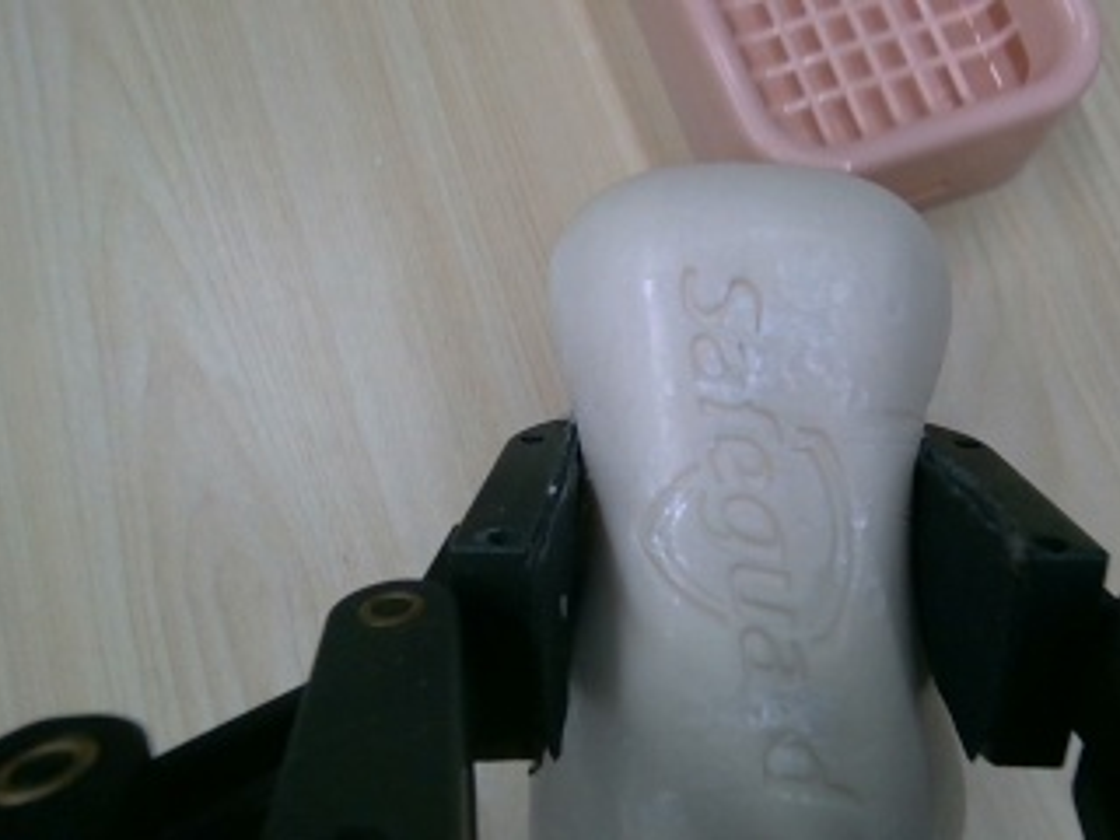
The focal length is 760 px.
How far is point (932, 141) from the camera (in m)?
0.15
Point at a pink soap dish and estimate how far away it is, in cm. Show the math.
Position in the image: (904, 92)
Endpoints: (673, 103), (1072, 103)
Span in the image = 1072 - 673 = 399 px
Physical span ≈ 8.6 cm
Distance = focal length * physical span / span in the image = 760 * 8.6 / 399 = 16.4 cm
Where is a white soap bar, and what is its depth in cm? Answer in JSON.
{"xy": [750, 285], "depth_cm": 8.0}
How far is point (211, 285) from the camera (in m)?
0.18
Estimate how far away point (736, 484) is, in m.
0.08
